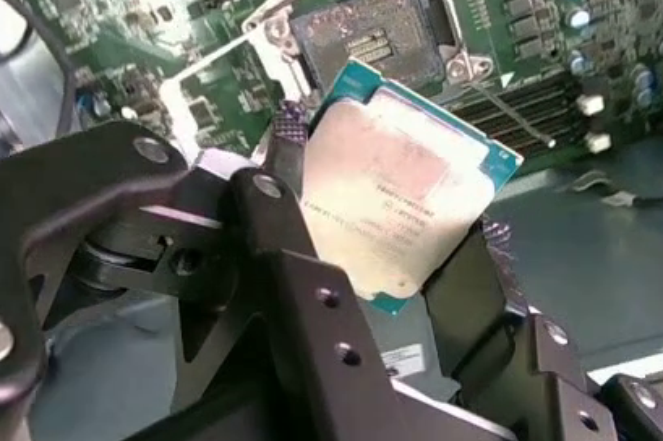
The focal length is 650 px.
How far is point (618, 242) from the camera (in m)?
0.27
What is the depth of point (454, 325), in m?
0.14
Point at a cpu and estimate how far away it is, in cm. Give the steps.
Position in the image: (397, 203)
Edge pixels: (305, 144), (463, 238)
Apparent span = √((463 - 305)² + (238 - 144)²) = 184 px
True span ≈ 4.2 cm
Depth = focal length · true span / apparent span = 650 · 4.2 / 184 = 14.8 cm
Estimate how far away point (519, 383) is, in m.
0.11
